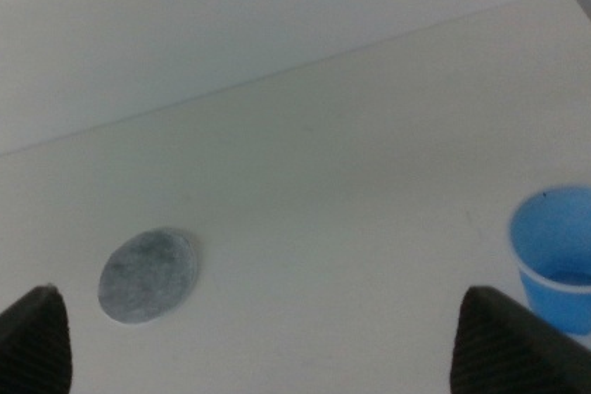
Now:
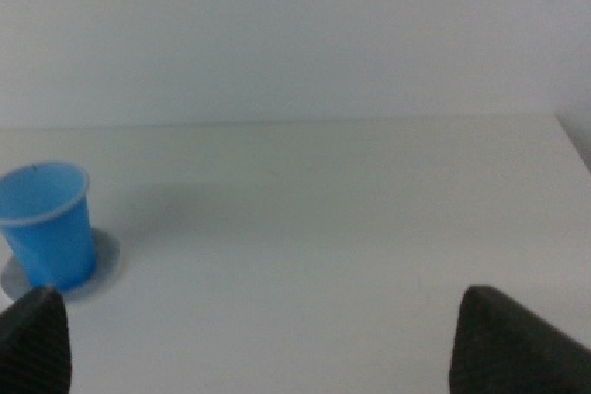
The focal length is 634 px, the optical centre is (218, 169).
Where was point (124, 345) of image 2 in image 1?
[229, 339]
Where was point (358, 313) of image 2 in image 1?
[423, 258]
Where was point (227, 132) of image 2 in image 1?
[254, 89]
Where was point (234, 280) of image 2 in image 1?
[305, 252]
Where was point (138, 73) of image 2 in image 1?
[155, 60]
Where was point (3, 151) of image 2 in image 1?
[57, 164]
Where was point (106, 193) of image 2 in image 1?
[164, 187]
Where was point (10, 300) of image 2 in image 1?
[119, 318]
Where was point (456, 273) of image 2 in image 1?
[505, 194]
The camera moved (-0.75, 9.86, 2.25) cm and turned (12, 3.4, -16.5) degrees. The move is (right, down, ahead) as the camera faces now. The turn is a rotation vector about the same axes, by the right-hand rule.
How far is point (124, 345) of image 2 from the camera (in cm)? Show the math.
Match in image 1: (229, 339)
Lens distortion: small
With the camera's turn undone = (229, 339) rotated by (-12, -3.4, 16.5) degrees = (118, 481)
Disparity in y = 481 - 345 = 136 px
Pixels from centre = 481 - 169 = 312 px
Depth = (focal length * move down - pixels from centre * move ahead) / disparity = (634 * 9.86 - 312 * 2.25) / 136 = (6251.24 - 702) / 136 = 5549.24 / 136 = 40.8 cm
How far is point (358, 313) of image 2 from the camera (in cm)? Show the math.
Match in image 1: (423, 258)
Lens distortion: small
With the camera's turn undone = (423, 258) rotated by (-12, -3.4, 16.5) degrees = (339, 448)
Disparity in y = 448 - 313 = 135 px
Pixels from centre = 448 - 169 = 279 px
Depth = (focal length * move down - pixels from centre * move ahead) / disparity = (634 * 9.86 - 279 * 2.25) / 135 = (6251.24 - 627.75) / 135 = 5623.49 / 135 = 41.7 cm
